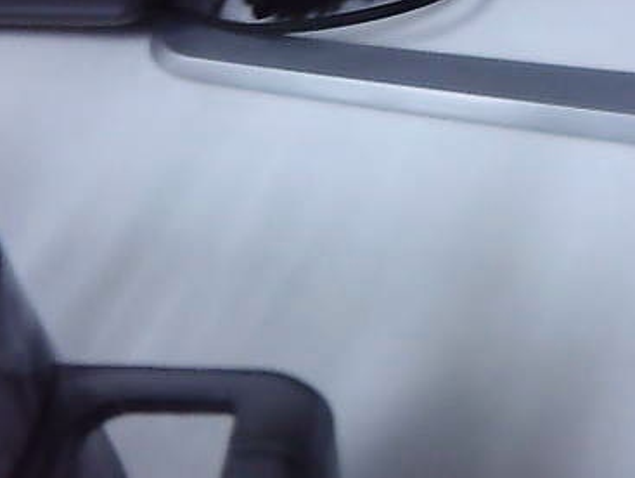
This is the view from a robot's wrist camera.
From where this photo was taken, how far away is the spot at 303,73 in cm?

Approx. 25.9 cm

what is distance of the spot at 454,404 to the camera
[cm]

Approx. 18.0 cm

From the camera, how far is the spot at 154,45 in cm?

Approx. 29.5 cm

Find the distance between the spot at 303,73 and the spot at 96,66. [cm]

Approx. 9.3 cm

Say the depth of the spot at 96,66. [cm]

Approx. 30.8 cm

